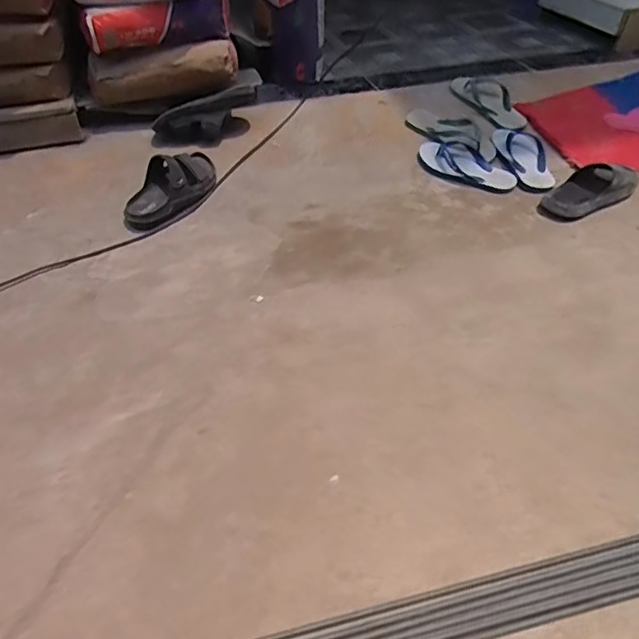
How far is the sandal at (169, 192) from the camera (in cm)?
129.9
